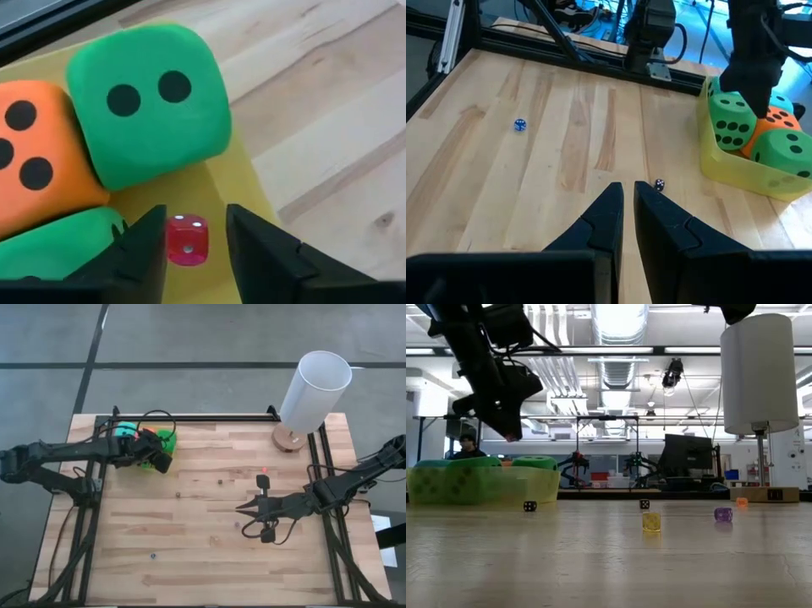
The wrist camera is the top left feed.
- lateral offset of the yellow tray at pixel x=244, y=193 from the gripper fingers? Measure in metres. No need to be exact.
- 0.05 metres right
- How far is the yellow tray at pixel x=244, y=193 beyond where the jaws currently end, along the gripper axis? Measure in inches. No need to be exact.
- about 5 inches
